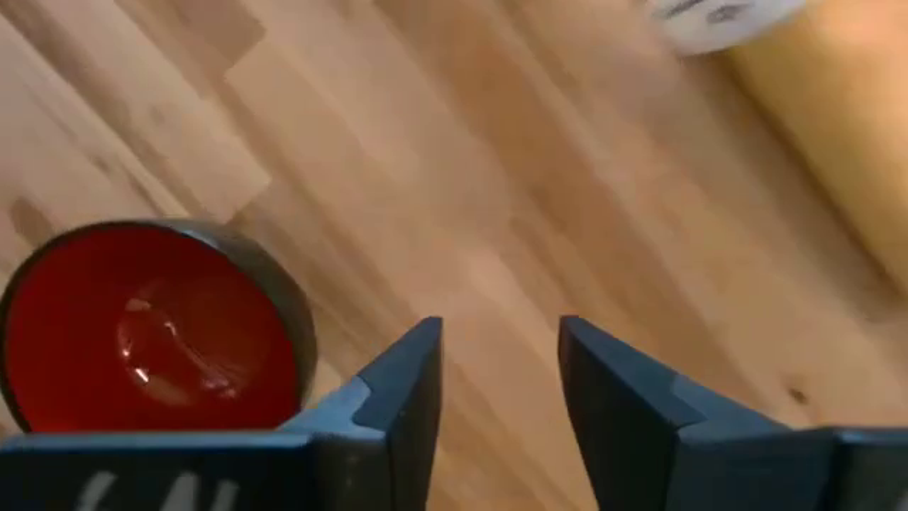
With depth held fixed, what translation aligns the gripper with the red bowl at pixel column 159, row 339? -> 0.140 meters left and 0.046 meters down
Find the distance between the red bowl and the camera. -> 0.195 meters
